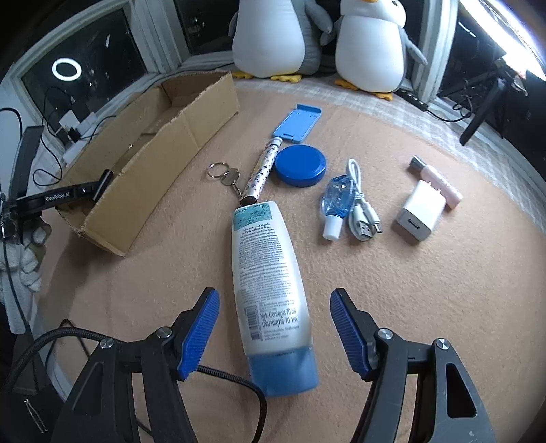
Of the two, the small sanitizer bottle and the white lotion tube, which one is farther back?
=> Looks like the small sanitizer bottle.
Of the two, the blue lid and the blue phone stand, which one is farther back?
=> Looks like the blue phone stand.
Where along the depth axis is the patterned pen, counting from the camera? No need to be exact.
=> Close to 7 inches.
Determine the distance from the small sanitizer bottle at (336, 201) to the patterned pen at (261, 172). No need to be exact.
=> It comes to 3 inches.
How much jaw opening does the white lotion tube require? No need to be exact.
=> About 2 inches across.
